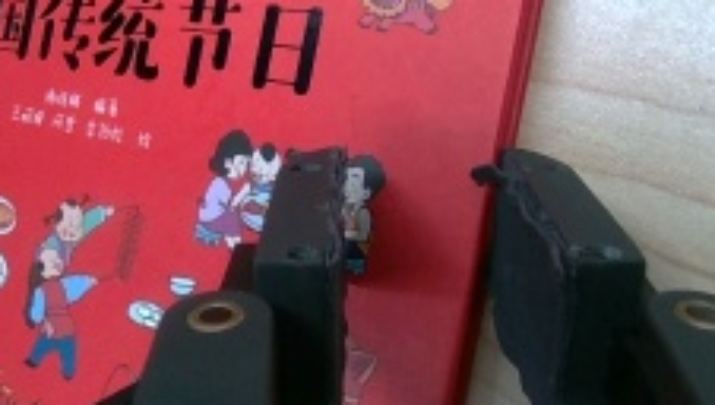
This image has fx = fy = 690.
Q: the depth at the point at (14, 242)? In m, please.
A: 0.151m.
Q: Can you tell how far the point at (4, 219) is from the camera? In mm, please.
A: 153mm.
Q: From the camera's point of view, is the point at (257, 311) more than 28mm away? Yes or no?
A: Yes.
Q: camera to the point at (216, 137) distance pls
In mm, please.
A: 125mm.
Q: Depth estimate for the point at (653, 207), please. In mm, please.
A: 103mm.
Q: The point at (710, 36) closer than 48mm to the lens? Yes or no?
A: No.
